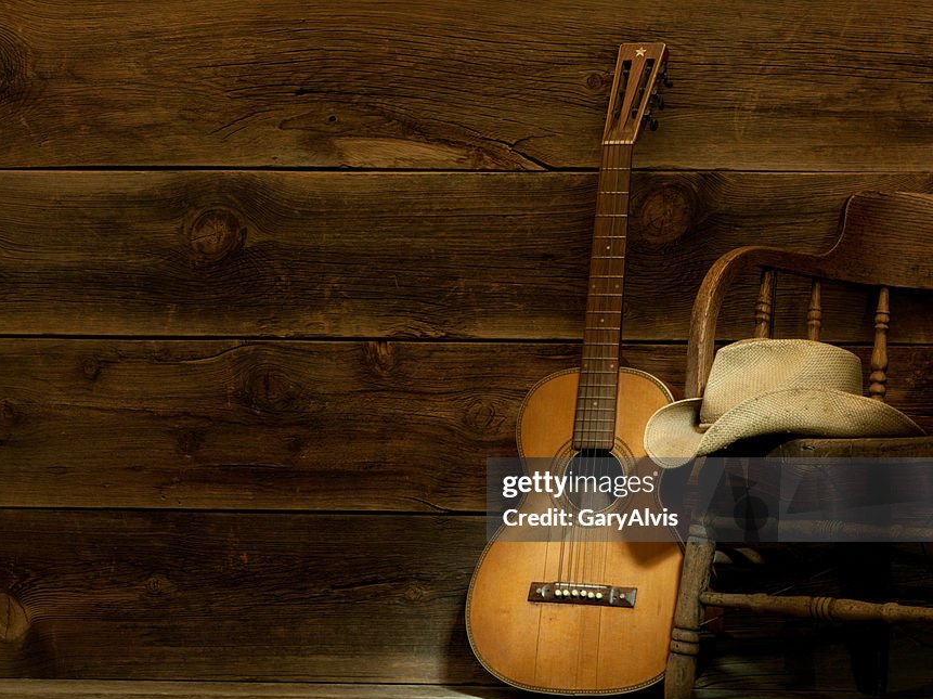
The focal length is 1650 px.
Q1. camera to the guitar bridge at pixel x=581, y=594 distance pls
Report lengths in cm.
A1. The depth is 234.0 centimetres.

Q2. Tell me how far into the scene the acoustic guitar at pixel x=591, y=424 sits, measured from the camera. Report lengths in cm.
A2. I'd say 240.1 centimetres.

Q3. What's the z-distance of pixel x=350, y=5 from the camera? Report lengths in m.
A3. Close to 2.639 metres.

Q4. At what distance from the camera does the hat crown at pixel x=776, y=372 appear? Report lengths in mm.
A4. It's about 2256 millimetres away.

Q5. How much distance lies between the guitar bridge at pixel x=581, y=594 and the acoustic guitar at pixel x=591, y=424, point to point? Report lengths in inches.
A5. About 9.7 inches apart.

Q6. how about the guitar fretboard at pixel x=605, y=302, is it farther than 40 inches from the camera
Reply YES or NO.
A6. YES

